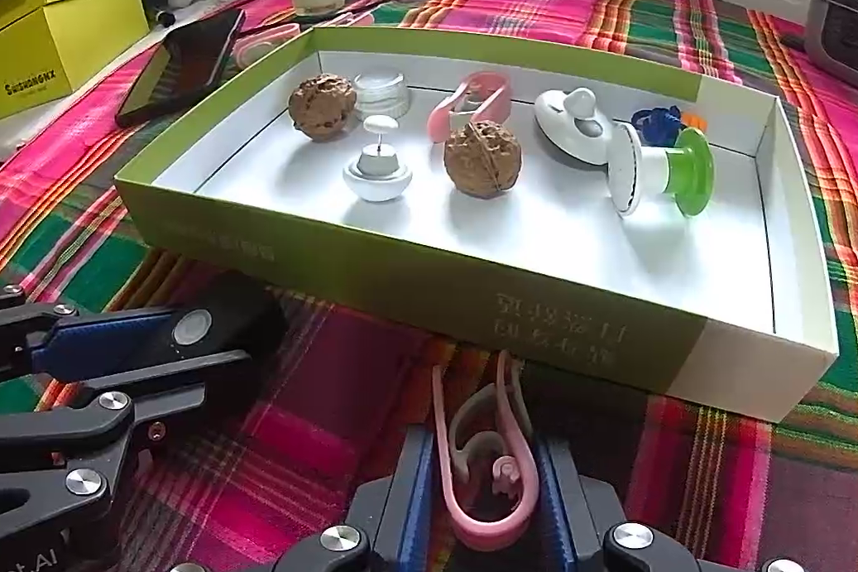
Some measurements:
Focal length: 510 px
[request] What horizontal direction, left or right, takes the walnut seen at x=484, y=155 to the green box seen at x=755, y=330 in this picture?
[reply] right
[request] to bring the white knob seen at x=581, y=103 to the green box seen at x=755, y=330, closer to camera or farther from camera?
[reply] closer
[request] Is the walnut less than 5 cm in width? Write 1 for yes and 0 for no.
[reply] 1
